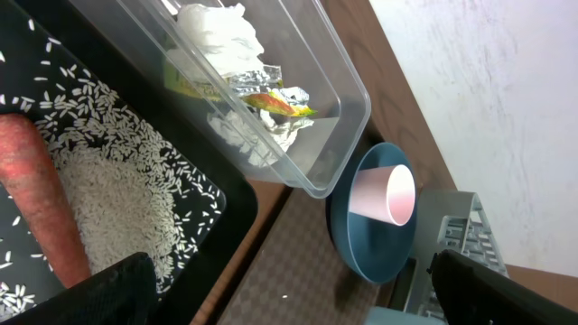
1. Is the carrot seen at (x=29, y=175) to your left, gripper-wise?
yes
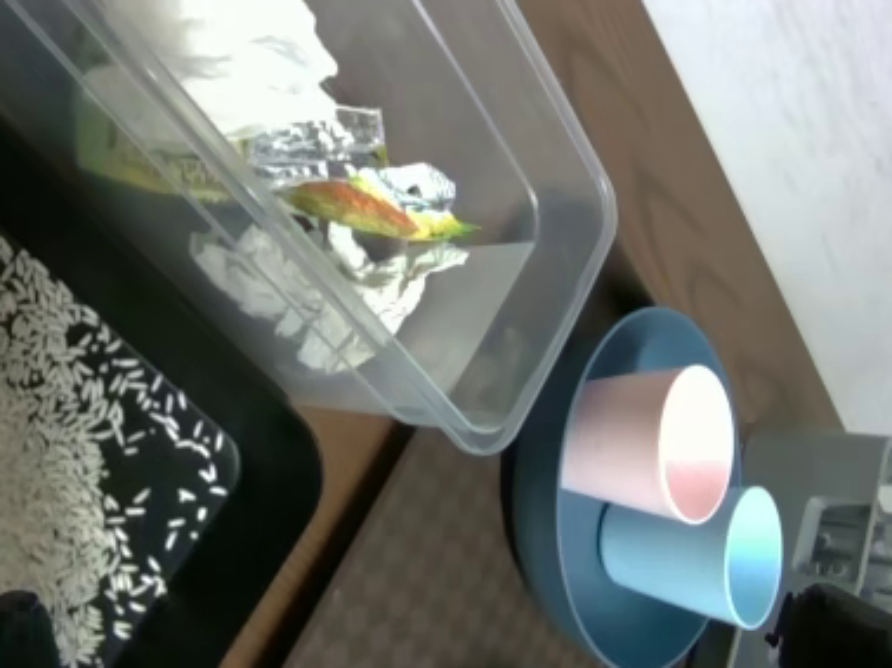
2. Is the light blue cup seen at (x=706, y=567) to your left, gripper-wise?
no
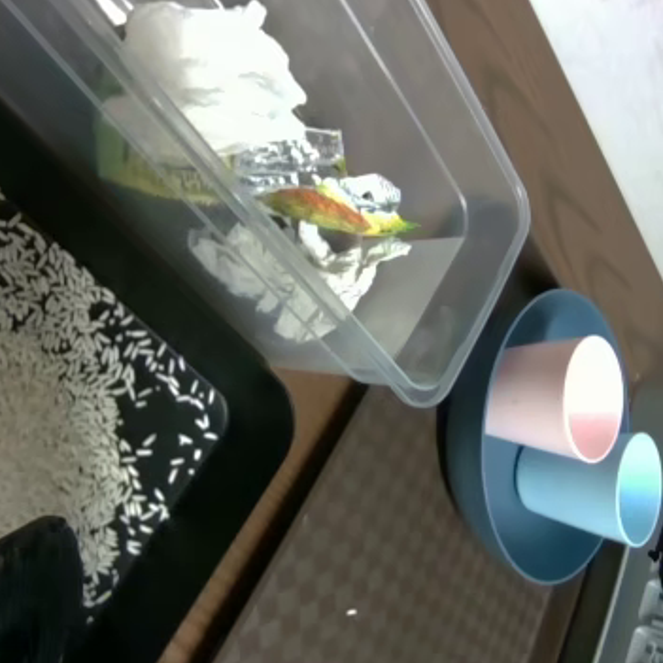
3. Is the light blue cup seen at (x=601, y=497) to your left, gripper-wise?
no
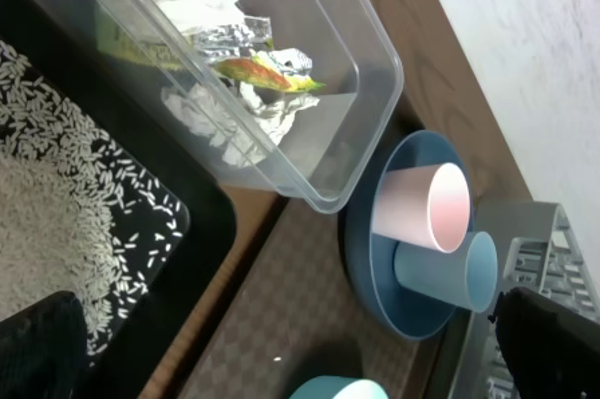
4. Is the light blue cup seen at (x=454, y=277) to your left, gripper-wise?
no
